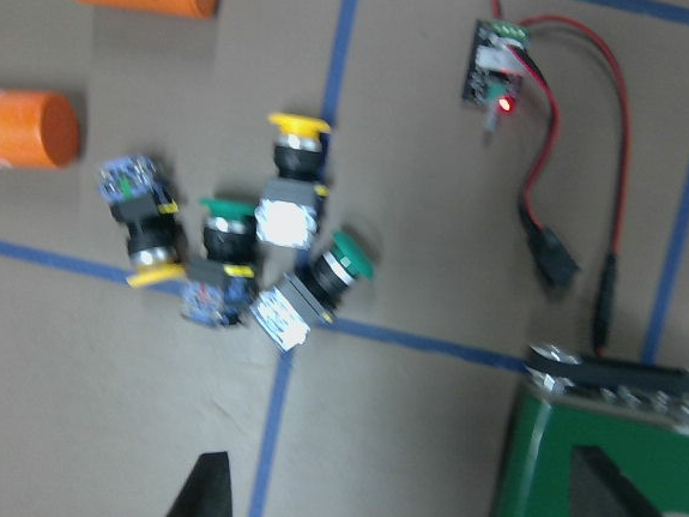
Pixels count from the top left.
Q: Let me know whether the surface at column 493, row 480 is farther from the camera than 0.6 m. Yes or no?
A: no
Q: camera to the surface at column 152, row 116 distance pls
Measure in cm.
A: 37.4 cm
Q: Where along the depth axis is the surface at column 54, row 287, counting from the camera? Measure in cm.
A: 38.9 cm
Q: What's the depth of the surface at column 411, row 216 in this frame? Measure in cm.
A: 37.1 cm
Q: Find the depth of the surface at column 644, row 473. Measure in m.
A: 0.307 m
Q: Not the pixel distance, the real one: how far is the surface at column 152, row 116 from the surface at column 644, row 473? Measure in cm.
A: 37.1 cm
